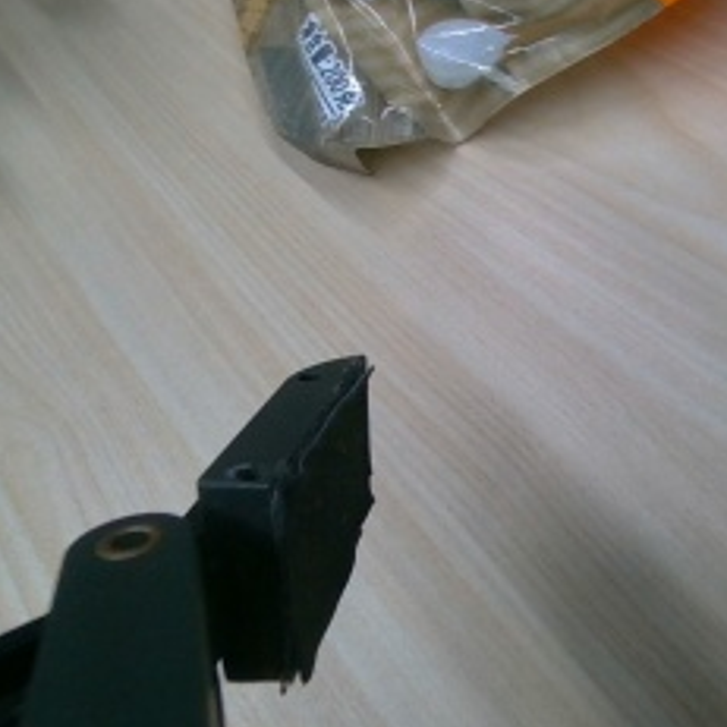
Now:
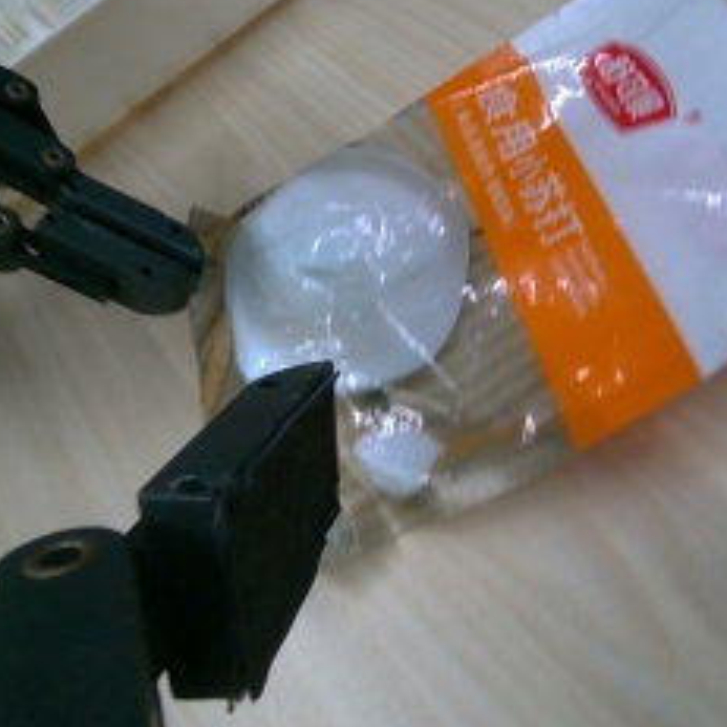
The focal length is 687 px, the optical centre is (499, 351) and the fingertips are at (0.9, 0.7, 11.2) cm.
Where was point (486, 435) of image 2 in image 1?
[561, 21]
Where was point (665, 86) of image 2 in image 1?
out of view
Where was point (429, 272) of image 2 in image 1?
out of view
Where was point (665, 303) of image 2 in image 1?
out of view
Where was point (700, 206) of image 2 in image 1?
out of view
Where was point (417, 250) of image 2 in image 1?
out of view
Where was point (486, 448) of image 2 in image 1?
[561, 29]
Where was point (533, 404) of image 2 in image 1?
out of view
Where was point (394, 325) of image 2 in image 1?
out of view
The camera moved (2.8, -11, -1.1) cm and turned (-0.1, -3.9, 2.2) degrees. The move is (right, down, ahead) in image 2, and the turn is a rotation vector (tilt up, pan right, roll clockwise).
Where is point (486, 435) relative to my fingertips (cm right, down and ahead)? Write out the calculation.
Match in image 1: (561, 21)
Lens distortion: small
Corrected for the turn = (561, 21) rotated by (0.1, 3.9, -2.2) degrees = (596, 14)
Disparity in y = 14 - 435 = -421 px
Pixels from centre = 14 - 351 = -337 px
Depth = (focal length * move down - pixels from centre * move ahead) / disparity = (687 * (-11) - (-337) * (-1.1)) / (-421) = (-7557 - 370.7) / (-421) = -7927.7 / (-421) = 18.8 cm
Right of the camera = (x - centre x) * depth / focal length = (486 - 499) * 18.8 / 687 = -0.4 cm
Down from the camera = (y - centre y) * depth / focal length = (435 - 351) * 18.8 / 687 = 2.3 cm
From the fingertips = (right, down, depth) - fingertips = (-0.4, 2.3, 18.8) - (0.9, 0.7, 11.2) = (-1.3, 1.6, 7.6) cm
Between the fingers? no
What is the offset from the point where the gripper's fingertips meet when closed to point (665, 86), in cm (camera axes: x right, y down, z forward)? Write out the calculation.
Match in image 1: out of view, so can't triangulate
Estimated depth ~ 20.0 cm
Right of the camera = (x - centre x) * depth / focal length = (665 - 499) * 20.0 / 687 = 4.8 cm
Down from the camera = (y - centre y) * depth / focal length = (86 - 351) * 20.0 / 687 = -7.7 cm
From the fingertips = (right, down, depth) - fingertips = (4.8, -7.7, 20.0) - (0.9, 0.7, 11.2) = (3.9, -8.4, 8.8) cm
Between the fingers? no
